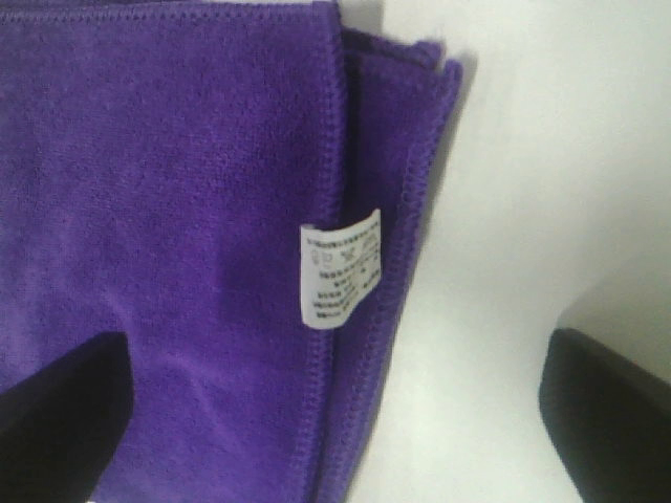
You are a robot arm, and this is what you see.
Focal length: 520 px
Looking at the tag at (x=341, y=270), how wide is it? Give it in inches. 0.8 in
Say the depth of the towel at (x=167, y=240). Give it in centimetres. 16.2 cm
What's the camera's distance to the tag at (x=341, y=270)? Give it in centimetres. 12.7 cm
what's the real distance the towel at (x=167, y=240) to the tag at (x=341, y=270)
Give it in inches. 2.5 in
